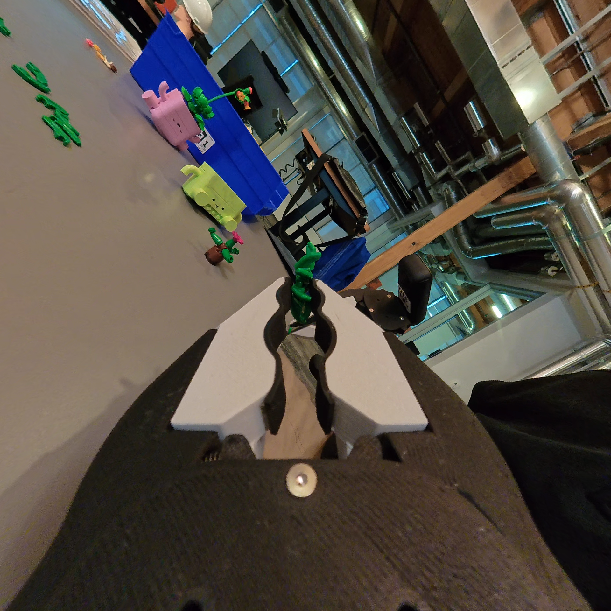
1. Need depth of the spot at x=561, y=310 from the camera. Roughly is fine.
8 ft
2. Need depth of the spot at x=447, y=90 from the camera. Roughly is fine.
11 ft
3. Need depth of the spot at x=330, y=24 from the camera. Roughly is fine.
15 ft
